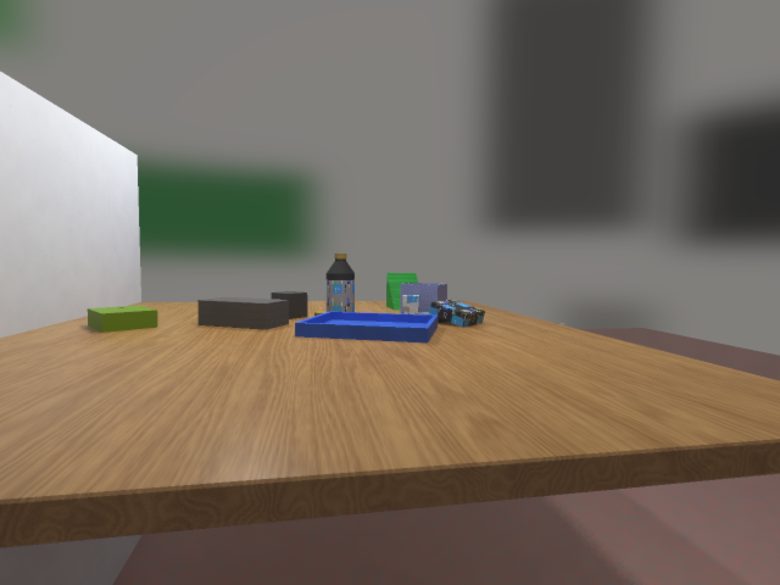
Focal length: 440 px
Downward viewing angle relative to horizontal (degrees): 4
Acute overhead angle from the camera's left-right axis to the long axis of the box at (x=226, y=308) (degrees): 19
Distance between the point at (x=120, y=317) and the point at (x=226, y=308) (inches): 8
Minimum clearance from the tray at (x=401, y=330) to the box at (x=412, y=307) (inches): 5
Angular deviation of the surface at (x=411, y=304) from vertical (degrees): 0
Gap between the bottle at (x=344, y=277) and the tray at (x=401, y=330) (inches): 2
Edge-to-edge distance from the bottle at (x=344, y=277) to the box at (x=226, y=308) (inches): 5
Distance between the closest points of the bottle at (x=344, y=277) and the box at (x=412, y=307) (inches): 5
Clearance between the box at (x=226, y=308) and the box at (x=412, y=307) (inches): 11
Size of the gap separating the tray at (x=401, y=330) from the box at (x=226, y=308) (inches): 3
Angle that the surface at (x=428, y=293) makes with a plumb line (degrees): 0
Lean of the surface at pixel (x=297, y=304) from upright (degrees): 0
